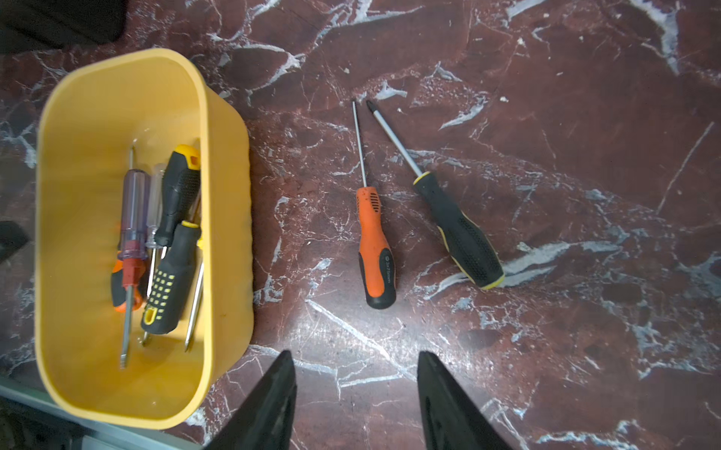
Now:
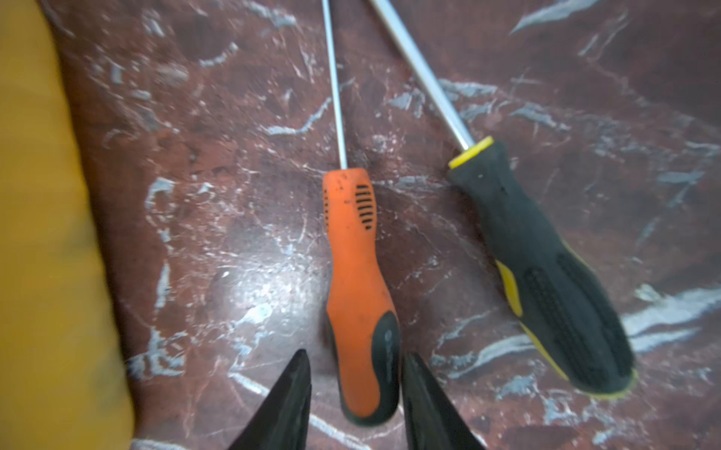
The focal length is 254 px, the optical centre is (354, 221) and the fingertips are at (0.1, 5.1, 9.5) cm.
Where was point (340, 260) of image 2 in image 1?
[364, 225]
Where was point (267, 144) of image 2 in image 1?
[333, 179]
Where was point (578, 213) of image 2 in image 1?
[480, 206]
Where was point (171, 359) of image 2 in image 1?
[275, 292]
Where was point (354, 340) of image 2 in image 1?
[371, 257]
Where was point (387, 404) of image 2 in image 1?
[388, 294]
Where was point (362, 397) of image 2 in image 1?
[373, 286]
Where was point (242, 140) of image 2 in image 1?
[322, 178]
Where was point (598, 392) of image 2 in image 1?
[485, 283]
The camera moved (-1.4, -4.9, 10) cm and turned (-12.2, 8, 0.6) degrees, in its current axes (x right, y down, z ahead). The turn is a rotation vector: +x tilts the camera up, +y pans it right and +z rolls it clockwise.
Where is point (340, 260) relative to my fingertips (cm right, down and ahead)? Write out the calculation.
In image 1: (364, 225)
Lens distortion: small
With the camera's turn undone = (364, 225) rotated by (12.2, -8, -0.6) degrees = (328, 170)
Shift in y = 170 - 260 = -90 px
Pixels from centre = 170 - 221 = -51 px
Depth = (focal length * move down - pixels from centre * move ahead) / shift = (254 * (-4.9) - (-51) * 10) / (-90) = (-1244.6 - (-510)) / (-90) = -734.6 / (-90) = 8.2 cm
Right of the camera ≈ -0.4 cm
Down from the camera ≈ 1.1 cm
From the fingertips = (right, down, depth) - fingertips = (-0.4, 1.1, 8.2) - (0.1, 5.1, 9.5) = (-0.5, -4.0, -1.3) cm
Is that point where the fingertips would close? no
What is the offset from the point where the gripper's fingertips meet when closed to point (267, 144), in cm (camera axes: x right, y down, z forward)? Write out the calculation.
In image 1: (333, 179)
Lens distortion: small
With the camera's turn undone = (333, 179) rotated by (12.2, -8, -0.6) degrees = (293, 119)
Shift in x = 293 - 267 = 26 px
Pixels from centre = 293 - 354 = -61 px
Depth = (focal length * move right - pixels from centre * move ahead) / shift = (254 * (-1.4) - (-61) * 10) / 26 = (-355.6 - (-610)) / 26 = 254.4 / 26 = 9.8 cm
Right of the camera ≈ -3.3 cm
Down from the camera ≈ -2.8 cm
From the fingertips = (right, down, depth) - fingertips = (-3.3, -2.8, 9.8) - (0.1, 5.1, 9.5) = (-3.4, -7.9, 0.3) cm
Is that point where the fingertips would close? no
